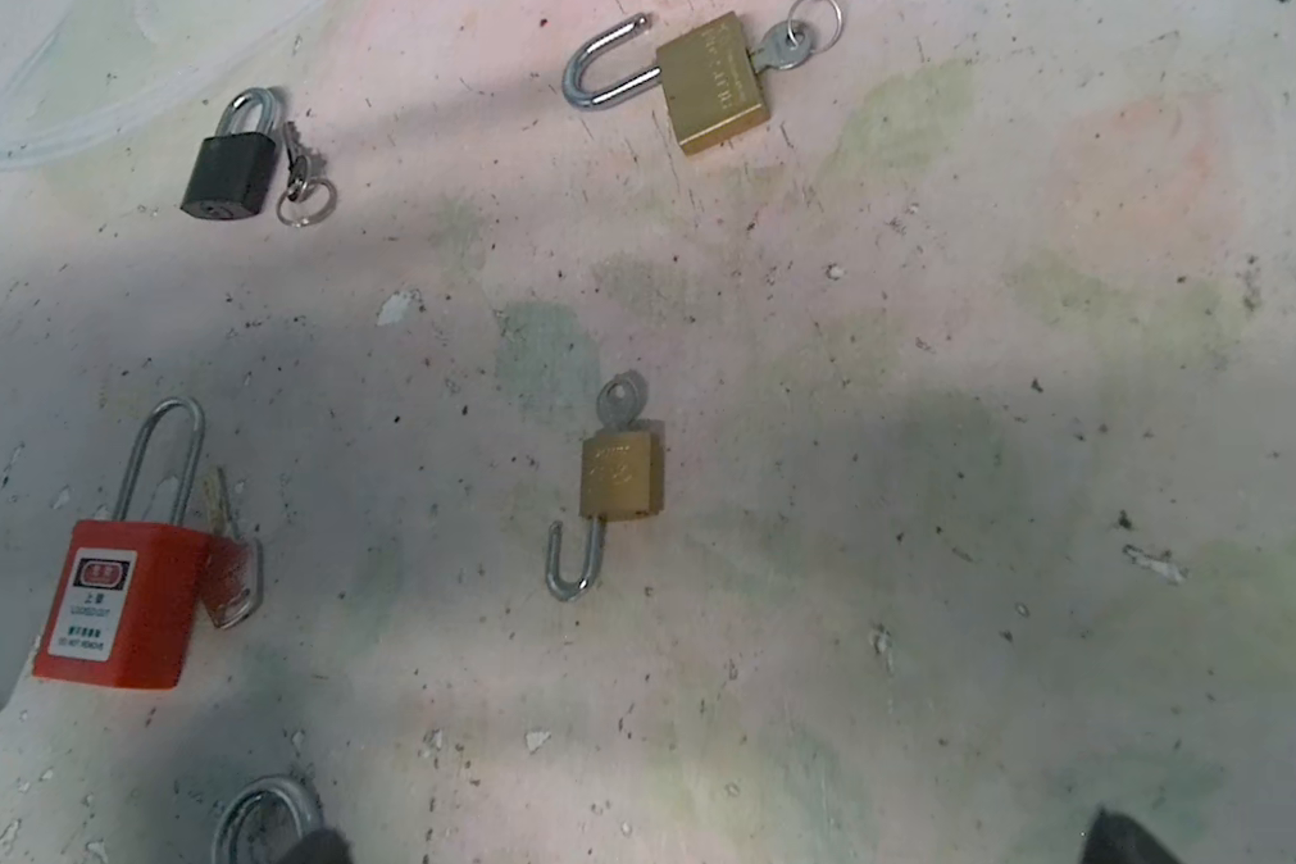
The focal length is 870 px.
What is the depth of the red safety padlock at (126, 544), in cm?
27.9
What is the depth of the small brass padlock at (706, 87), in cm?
25.9
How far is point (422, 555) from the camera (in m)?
0.249
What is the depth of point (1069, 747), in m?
0.178
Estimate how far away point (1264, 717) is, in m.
0.168
